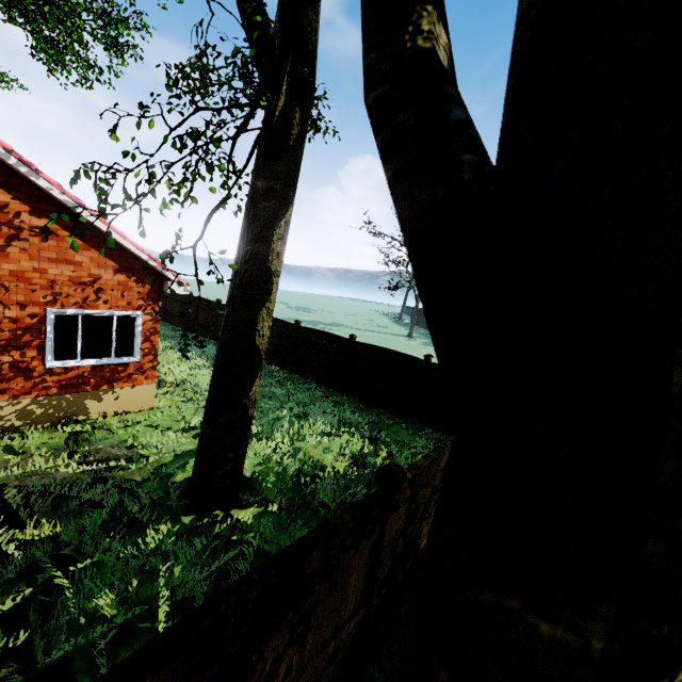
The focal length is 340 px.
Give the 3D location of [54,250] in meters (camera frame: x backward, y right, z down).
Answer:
(-7.64, -6.41, -2.02)

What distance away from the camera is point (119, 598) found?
14.2 ft

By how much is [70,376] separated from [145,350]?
1.78 m

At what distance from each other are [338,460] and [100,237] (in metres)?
7.97

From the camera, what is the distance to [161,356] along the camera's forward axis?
1502 cm

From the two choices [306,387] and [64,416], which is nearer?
[64,416]

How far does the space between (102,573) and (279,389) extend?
8.59 meters

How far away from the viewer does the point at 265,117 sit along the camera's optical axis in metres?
5.43

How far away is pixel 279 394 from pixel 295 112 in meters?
9.69

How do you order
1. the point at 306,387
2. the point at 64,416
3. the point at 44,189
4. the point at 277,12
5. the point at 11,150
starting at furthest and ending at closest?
the point at 306,387 → the point at 64,416 → the point at 44,189 → the point at 11,150 → the point at 277,12

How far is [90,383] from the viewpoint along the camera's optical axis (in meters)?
8.74

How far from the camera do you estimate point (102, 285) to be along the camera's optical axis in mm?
8484

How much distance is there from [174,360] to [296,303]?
52693mm

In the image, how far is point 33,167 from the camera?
688 cm

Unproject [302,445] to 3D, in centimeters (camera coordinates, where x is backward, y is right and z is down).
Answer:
(-930, -106, 286)

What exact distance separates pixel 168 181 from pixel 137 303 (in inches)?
241

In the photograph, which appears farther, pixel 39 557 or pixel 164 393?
pixel 164 393

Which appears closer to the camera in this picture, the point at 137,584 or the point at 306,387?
the point at 137,584

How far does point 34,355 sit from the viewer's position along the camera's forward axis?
7773 millimetres

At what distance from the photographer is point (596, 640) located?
0.42 meters

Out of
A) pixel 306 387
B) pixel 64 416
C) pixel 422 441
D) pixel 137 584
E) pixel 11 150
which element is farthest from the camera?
pixel 306 387

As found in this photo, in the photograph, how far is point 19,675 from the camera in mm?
3543

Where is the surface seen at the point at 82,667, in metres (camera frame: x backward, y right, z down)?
(-3.70, -2.80, 3.54)
